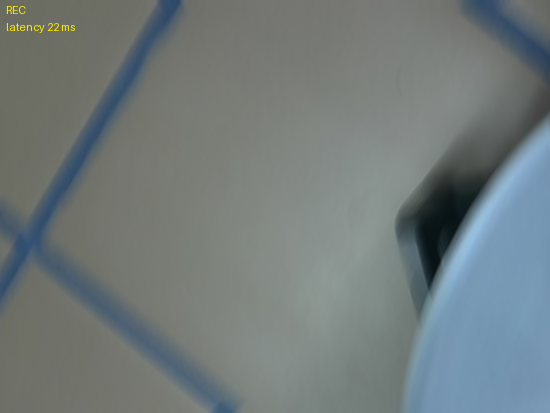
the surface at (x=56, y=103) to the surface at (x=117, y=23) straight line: 5.4 cm
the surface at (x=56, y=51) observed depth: 35.0 cm
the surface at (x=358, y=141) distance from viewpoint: 30.8 cm
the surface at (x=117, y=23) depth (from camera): 33.6 cm
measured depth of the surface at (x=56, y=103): 35.6 cm
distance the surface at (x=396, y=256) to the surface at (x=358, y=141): 5.7 cm
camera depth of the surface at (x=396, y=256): 31.2 cm
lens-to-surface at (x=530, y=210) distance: 18.2 cm
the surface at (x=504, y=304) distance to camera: 18.7 cm
